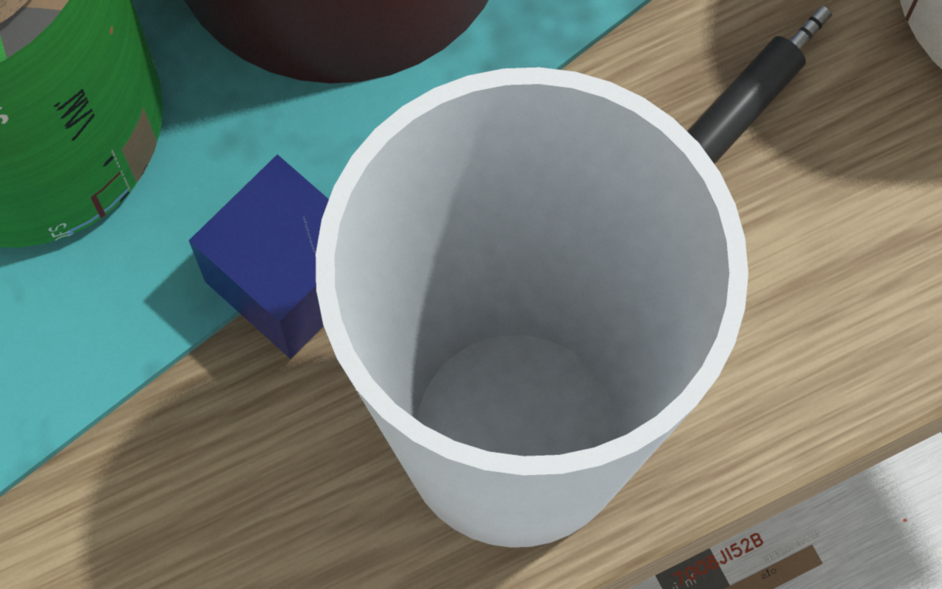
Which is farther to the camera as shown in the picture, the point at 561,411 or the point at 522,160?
the point at 561,411

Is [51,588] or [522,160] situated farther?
[51,588]

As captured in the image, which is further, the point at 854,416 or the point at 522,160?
the point at 854,416

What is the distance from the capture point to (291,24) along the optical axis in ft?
1.342

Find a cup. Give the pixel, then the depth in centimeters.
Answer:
(529,293), 39.5 centimeters

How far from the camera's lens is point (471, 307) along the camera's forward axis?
15.61 inches

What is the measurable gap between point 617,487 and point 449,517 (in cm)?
4.7

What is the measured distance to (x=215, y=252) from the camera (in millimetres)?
395

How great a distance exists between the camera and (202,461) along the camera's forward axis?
0.410m

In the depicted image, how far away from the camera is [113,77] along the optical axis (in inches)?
15.00

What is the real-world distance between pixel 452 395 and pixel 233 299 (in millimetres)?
51

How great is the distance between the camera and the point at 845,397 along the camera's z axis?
415mm

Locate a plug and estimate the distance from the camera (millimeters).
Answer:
[754,89], 428 millimeters

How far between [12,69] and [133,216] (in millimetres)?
84

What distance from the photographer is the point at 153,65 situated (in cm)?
41.8

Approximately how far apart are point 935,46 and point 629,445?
172 mm

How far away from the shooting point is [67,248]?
0.423 m

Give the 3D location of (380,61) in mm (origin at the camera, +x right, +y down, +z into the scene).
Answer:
(-20, -52, 428)

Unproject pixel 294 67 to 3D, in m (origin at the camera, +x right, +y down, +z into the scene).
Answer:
(-0.040, -0.051, 0.430)
